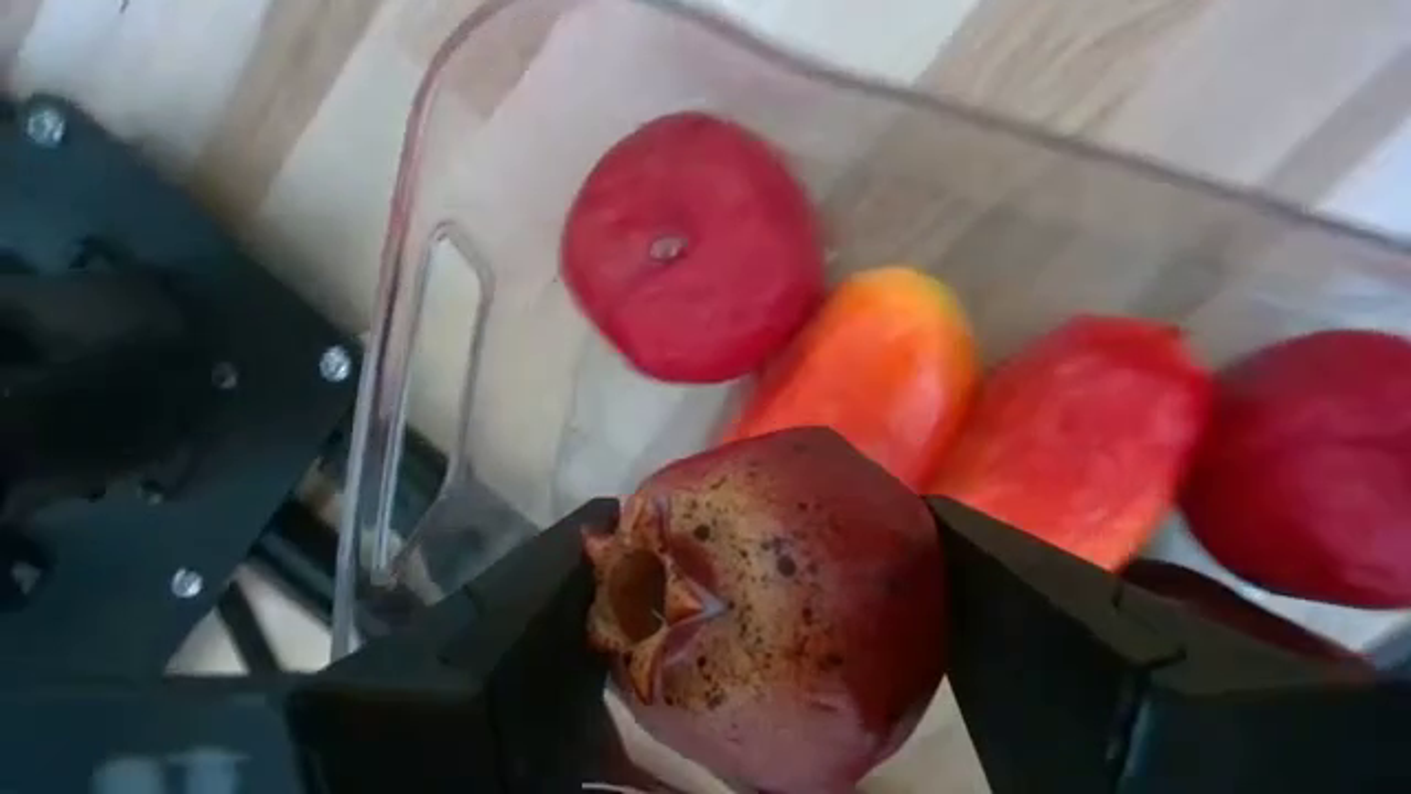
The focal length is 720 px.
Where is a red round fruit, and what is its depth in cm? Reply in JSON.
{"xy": [1295, 497], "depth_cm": 16.1}
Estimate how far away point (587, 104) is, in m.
0.211
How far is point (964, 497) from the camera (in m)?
0.175
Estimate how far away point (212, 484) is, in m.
0.235
